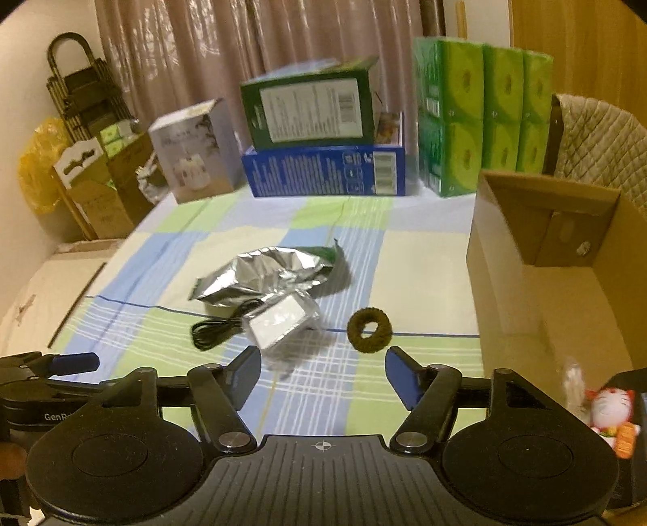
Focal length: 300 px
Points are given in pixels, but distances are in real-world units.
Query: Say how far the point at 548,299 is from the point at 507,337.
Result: The 3D distance between the point at 548,299 and the point at 507,337 comes to 16.5 cm.
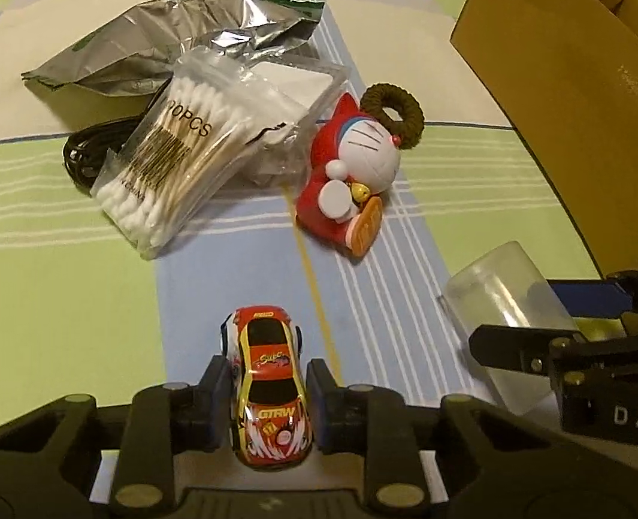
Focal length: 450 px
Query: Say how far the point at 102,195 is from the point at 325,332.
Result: The 3D distance between the point at 102,195 and the point at 325,332 comes to 11.9 cm.
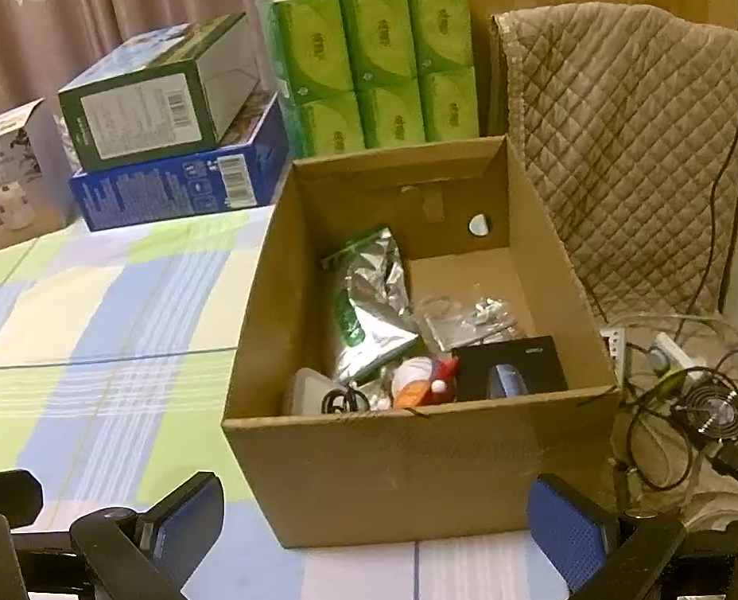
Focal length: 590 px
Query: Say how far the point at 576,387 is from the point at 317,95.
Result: The 3D distance between the point at 576,387 and the point at 317,95 comes to 48.0 cm.
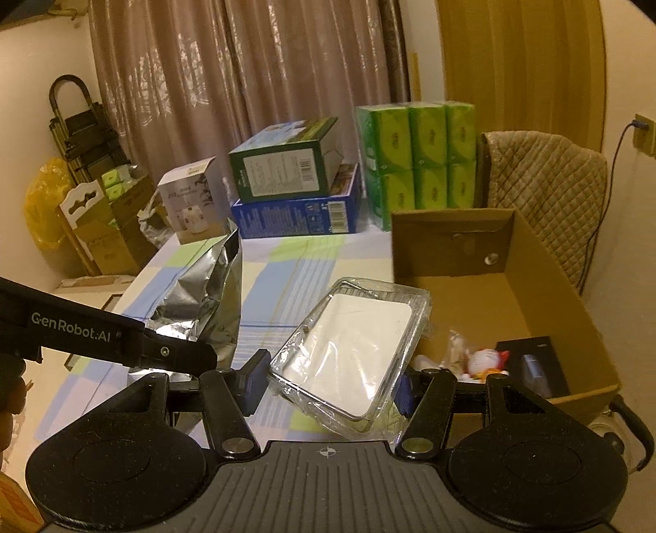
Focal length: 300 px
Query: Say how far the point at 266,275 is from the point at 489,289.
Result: The 3D distance between the point at 266,275 and the point at 489,289 comes to 41.2 cm.
